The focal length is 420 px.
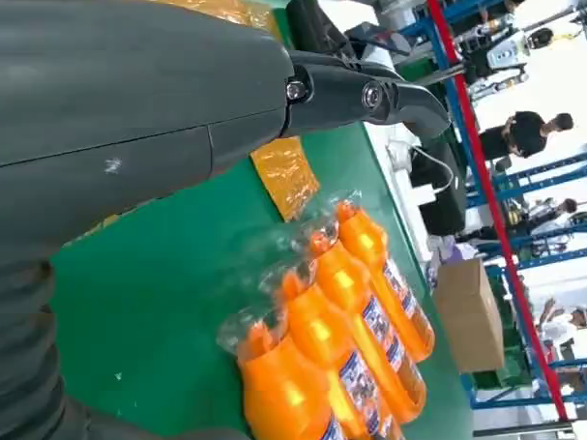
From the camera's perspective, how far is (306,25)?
651mm

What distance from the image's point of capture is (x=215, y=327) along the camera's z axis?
378mm

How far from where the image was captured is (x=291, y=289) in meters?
0.417

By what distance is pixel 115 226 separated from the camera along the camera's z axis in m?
0.321

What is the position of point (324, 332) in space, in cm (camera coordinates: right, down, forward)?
(3.1, 10.9, 40.7)

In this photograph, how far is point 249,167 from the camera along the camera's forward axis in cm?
48.9

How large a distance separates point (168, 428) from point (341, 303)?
24.4 cm

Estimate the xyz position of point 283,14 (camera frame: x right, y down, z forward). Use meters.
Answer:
(-0.014, -0.326, 0.670)

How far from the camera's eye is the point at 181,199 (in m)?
0.385

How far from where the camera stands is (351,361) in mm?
429

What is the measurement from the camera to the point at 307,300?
1.361ft

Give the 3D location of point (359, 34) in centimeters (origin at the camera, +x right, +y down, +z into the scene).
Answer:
(14.7, -41.3, 92.4)

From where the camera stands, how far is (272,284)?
0.434 meters
